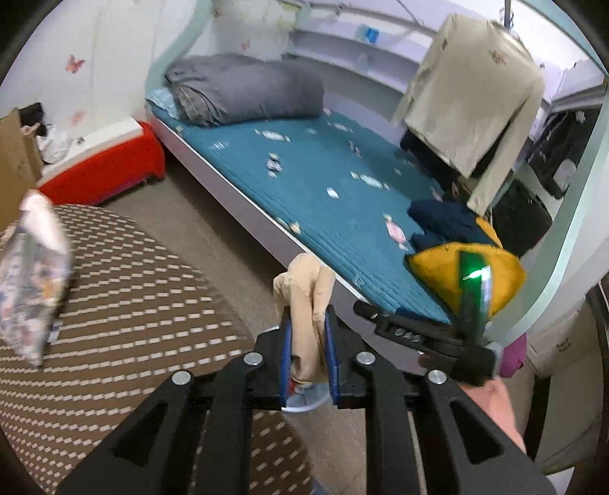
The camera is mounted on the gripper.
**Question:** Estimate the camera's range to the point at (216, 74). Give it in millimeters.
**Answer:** 846 mm.

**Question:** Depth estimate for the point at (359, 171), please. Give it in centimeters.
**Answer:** 97.1 cm.

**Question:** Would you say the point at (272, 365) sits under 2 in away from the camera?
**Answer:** No.

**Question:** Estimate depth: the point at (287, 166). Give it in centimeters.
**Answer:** 84.6 cm.

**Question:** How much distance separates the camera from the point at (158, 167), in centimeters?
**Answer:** 112.2 cm.

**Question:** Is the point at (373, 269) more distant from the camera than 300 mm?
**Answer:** Yes.

